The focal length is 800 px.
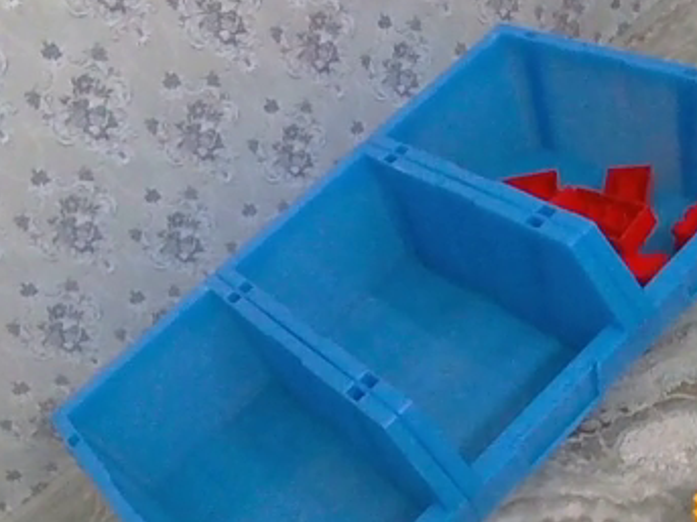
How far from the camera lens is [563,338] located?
1.812 ft

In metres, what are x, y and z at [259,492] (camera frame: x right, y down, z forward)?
(-0.064, 0.166, 0.557)

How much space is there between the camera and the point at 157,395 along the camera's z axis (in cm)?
56.2

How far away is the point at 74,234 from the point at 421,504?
1.043 feet

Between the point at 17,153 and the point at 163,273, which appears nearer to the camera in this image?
the point at 17,153

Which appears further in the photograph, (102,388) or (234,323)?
(234,323)

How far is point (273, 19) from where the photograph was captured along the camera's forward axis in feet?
1.99

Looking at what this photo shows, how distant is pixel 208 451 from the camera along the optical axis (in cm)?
59.8

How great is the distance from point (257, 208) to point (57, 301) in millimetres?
177

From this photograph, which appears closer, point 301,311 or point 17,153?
point 17,153

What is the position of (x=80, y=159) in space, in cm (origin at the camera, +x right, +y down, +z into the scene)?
(-19.1, -7.2, 56.7)

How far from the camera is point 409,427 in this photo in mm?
433

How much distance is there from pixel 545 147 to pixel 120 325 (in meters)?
0.39

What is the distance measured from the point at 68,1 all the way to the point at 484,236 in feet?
1.02

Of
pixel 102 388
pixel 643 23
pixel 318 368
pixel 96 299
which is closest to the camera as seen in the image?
pixel 318 368

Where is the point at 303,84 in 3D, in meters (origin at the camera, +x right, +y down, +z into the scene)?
(-0.036, -0.138, 0.643)

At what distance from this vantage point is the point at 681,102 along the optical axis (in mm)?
551

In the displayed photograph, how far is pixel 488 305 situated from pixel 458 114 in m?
0.15

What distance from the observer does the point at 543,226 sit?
1.601ft

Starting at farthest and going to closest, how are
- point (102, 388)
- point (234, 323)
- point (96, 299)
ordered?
point (96, 299) > point (234, 323) > point (102, 388)

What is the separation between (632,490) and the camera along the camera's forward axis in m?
0.47

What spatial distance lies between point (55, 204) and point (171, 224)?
0.09 metres

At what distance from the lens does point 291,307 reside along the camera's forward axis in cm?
61.3
